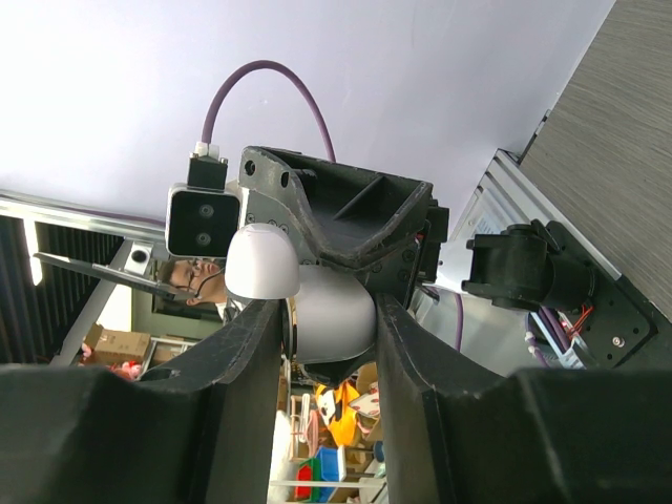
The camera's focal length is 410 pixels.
What is the distance between the camera and the case at pixel (331,315)?
[A] 0.21 m
[B] 0.07 m
[C] 0.36 m
[D] 0.13 m
[D] 0.13 m

